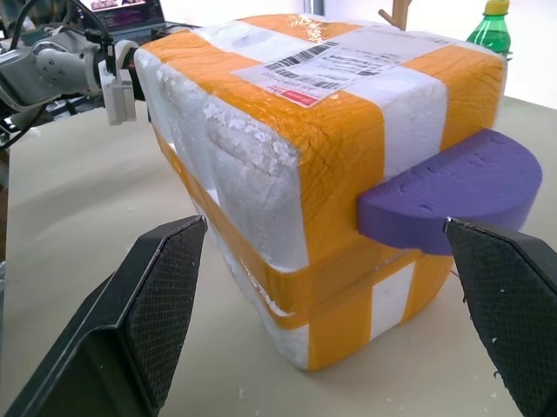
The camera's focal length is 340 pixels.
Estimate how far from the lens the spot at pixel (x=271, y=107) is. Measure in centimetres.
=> Approximately 13.8cm.
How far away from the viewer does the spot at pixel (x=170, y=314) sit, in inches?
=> Approximately 2.9in.
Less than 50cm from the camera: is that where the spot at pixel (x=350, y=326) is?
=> Yes.
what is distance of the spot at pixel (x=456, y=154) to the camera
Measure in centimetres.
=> Approximately 15.6cm.
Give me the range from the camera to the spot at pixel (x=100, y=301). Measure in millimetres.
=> Approximately 62mm.
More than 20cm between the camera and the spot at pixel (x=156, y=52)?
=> Yes.
